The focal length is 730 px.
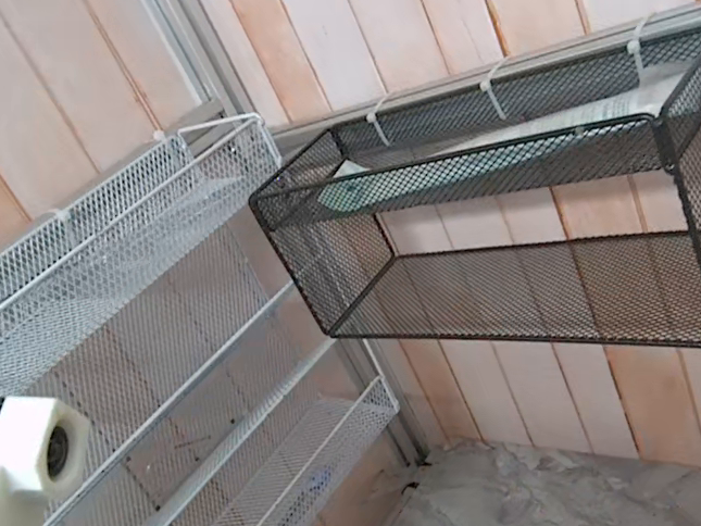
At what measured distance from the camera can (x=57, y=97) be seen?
0.66m

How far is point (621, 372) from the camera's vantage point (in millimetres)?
662

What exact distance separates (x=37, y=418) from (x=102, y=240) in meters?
0.35

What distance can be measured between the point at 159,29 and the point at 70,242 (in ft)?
0.76

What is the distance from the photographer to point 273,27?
2.289ft

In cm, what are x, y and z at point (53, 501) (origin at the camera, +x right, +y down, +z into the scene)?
(-10.8, 8.2, 27.0)

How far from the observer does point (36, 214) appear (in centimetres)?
63.7

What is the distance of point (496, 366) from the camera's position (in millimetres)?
760

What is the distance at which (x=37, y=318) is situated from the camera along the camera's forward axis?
1.807ft

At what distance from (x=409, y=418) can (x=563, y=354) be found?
22.0cm

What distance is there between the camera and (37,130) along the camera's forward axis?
25.30 inches

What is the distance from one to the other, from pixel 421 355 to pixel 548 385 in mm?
160

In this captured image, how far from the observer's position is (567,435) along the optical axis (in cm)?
73.9

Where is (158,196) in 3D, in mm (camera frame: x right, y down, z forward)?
(-163, -51, 641)

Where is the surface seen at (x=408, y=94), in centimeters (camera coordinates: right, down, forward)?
(4.9, -12.9, 61.3)

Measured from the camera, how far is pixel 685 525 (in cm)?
60.3

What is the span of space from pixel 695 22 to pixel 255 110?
445 mm

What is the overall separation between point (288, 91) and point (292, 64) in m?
0.03
